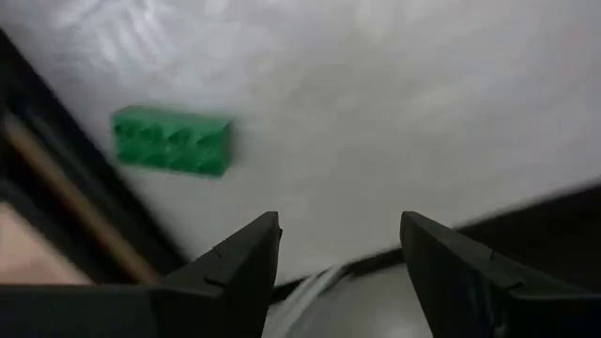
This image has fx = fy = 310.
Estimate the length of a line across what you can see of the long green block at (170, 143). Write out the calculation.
True size ≈ 3.6 cm
Opposite edges: (167, 169), (175, 112)
Size in pixels = √((175 - 167)² + (169 - 112)²) = 58 px
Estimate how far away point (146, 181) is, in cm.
21.3
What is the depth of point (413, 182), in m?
0.204
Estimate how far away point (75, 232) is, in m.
0.217
